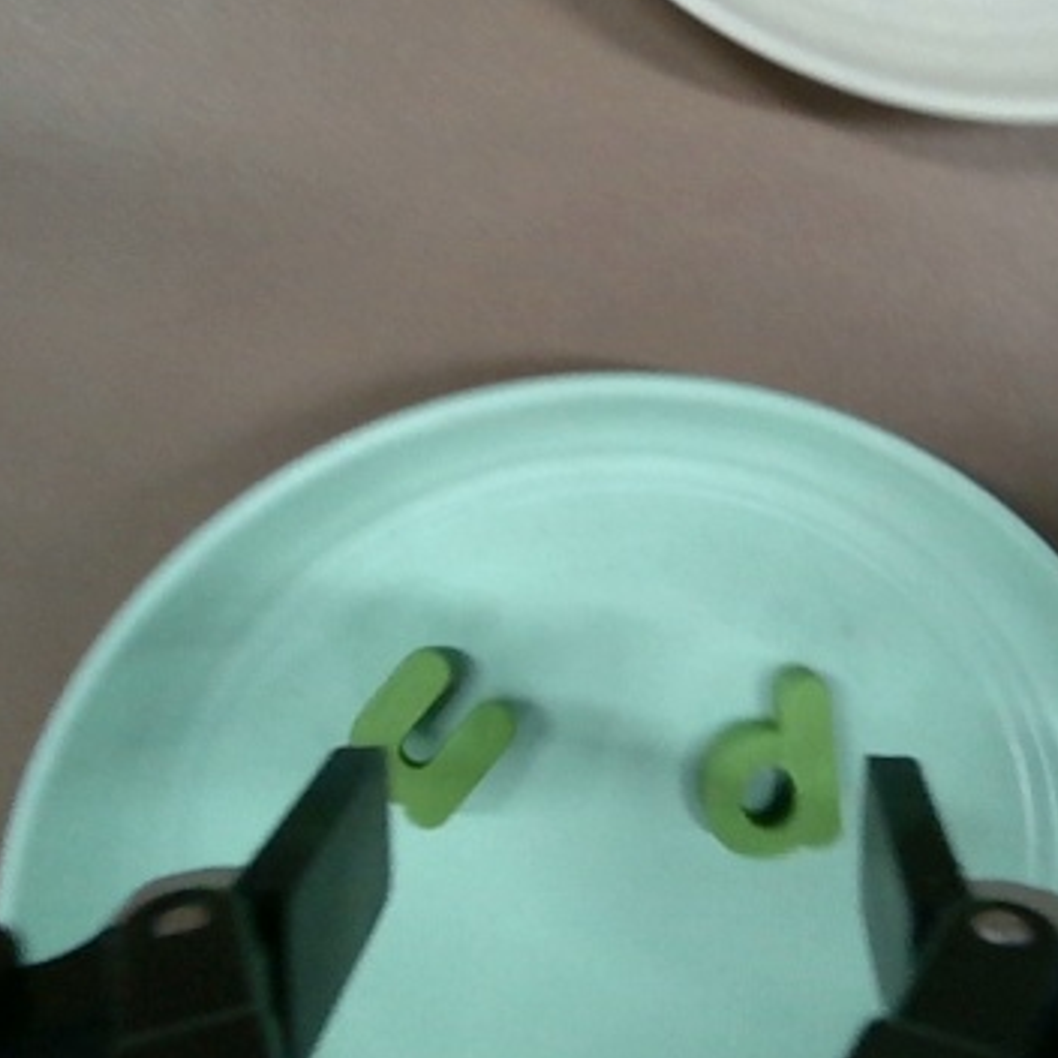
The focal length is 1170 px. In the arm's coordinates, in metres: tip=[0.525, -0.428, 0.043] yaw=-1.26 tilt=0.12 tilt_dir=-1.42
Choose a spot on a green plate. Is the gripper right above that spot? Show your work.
Green plate: at (632, 542)
Going straight down, the gripper lands at: (612, 725)
Error right in the image: about 0.004 m
Error up in the image: about 0.033 m
Image right, in the arm's axes = (cos(yaw), sin(yaw)) = (cos(-1.26), sin(-1.26)) = (0.306, -0.952)
Image up, in the arm's axes = (-sin(yaw), cos(yaw)) = (0.952, 0.306)
Move = error right * image right + error up * image up = 0.004 * (0.306, -0.952) + 0.033 * (0.952, 0.306) = (0.033, 0.006) m
Target = tip + move = (0.525, -0.428) + (0.033, 0.006) = (0.558, -0.422) m
Length of the move = sqrt(0.033^2 + 0.006^2) = 0.034 m
Lined up (within 0.02 m)? 0.034 >= 0.02, so no
